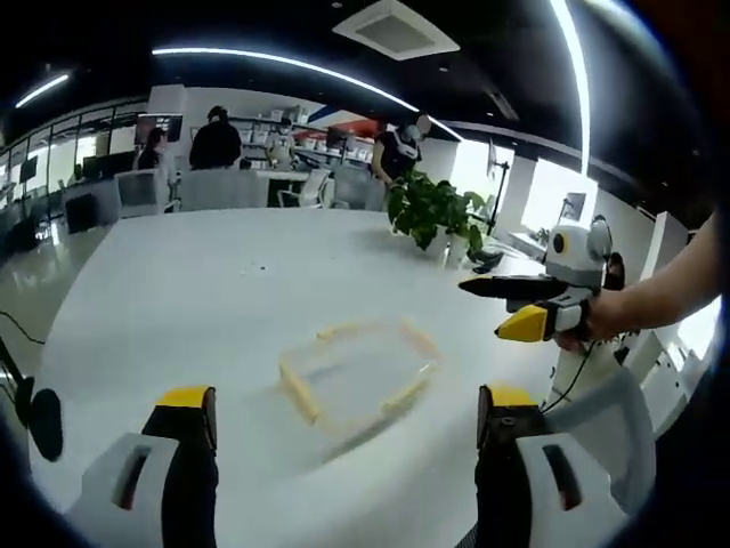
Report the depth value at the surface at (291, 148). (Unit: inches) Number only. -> 156.9
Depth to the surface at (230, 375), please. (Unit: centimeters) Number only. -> 25.3
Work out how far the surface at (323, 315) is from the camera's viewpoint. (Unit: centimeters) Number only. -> 41.4
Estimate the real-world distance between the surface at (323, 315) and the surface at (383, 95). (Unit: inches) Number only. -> 211.8
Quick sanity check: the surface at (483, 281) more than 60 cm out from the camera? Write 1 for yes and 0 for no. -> 0
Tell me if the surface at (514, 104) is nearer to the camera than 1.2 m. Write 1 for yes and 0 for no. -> 0
